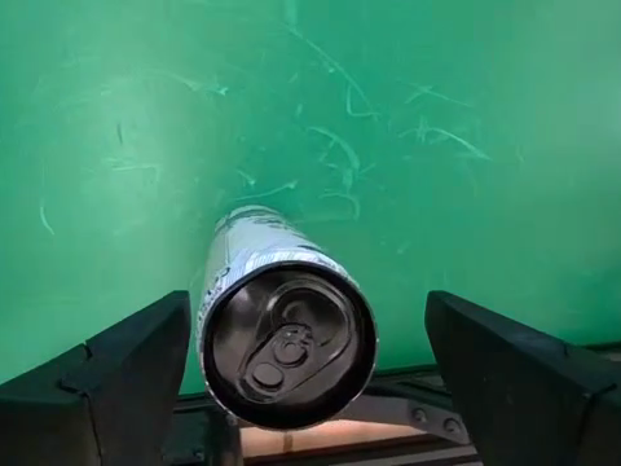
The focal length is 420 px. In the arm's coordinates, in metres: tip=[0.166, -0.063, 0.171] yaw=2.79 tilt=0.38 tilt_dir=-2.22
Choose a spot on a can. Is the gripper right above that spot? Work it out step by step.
Can: pixel (287, 341)
Where the gripper would land: (290, 295)
Offset right in the picture ≈ 0.000 m
Offset up in the picture ≈ -0.016 m
Picture right, in the arm's axes = (cos(yaw), sin(yaw)) = (cos(2.79), sin(2.79)) = (-0.939, 0.344)
Picture up, in the arm's axes = (-sin(yaw), cos(yaw)) = (-0.344, -0.939)
Move = offset right × picture right + offset up × picture up = 0.000 × (-0.939, 0.344) + (-0.016) × (-0.344, -0.939) = (0.006, 0.015) m
Goal = tip + move = (0.166, -0.063) + (0.006, 0.015) = (0.172, -0.048) m
Distance to move = √(0.006² + 0.015²) = 0.016 m
Lined up (within 0.02 m)? 0.016 < 0.02, so yes
